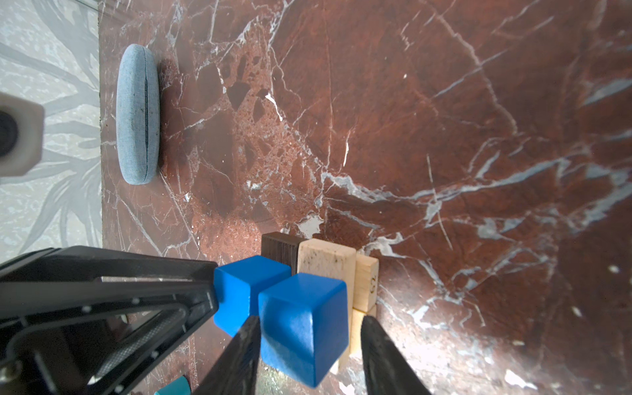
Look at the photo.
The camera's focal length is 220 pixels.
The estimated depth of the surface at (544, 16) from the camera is 3 inches.
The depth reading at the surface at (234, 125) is 8 inches.
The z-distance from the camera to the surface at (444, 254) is 4 inches.
